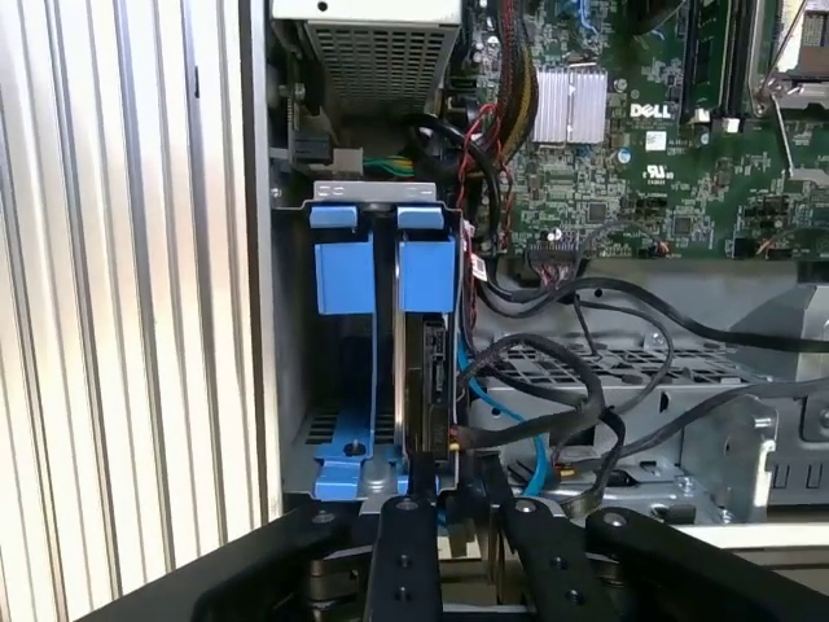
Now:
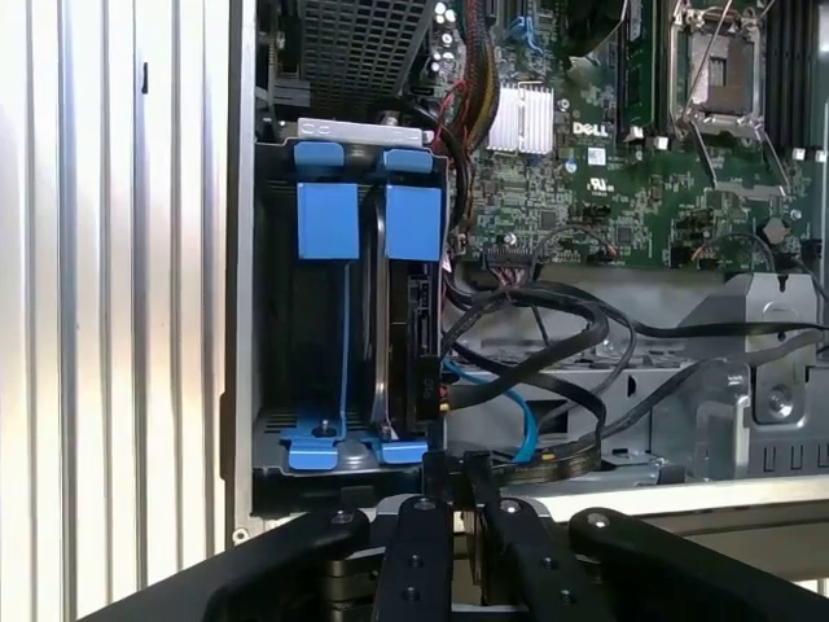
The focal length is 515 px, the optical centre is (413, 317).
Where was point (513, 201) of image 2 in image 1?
[560, 194]
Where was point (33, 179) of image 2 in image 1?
[105, 190]
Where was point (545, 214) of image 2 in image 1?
[595, 207]
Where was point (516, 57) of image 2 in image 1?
[568, 35]
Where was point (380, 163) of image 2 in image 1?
[395, 216]
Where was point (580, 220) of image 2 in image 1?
[633, 212]
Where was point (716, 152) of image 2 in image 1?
[803, 126]
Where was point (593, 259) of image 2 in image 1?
[645, 254]
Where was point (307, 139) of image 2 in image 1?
[322, 202]
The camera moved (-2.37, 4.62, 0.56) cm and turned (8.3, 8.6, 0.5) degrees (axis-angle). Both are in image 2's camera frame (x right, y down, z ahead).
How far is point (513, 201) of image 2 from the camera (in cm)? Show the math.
Same point in image 1: (560, 194)
Lens distortion: small
With the camera's turn undone = (560, 194) rotated by (-8.3, -8.6, -0.5) degrees = (476, 272)
Disparity in y = 272 - 201 = 71 px
Pixels from centre = 272 - 317 = -45 px
Depth = (focal length × move down - pixels from centre × move ahead) / disparity = (515 × 4.62 - (-45) × 0.56) / 71 = (2379.3 - (-25.2)) / 71 = 2404.5 / 71 = 33.9 cm
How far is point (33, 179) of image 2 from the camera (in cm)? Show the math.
Same point in image 1: (105, 190)
Lens distortion: small
With the camera's turn undone = (105, 190) rotated by (-8.3, -8.6, -0.5) degrees = (-2, 261)
Disparity in y = 261 - 179 = 82 px
Pixels from centre = 261 - 317 = -56 px
Depth = (focal length × move down - pixels from centre × move ahead) / disparity = (515 × 4.62 - (-56) × 0.56) / 82 = (2379.3 - (-31.36)) / 82 = 2410.66 / 82 = 29.4 cm
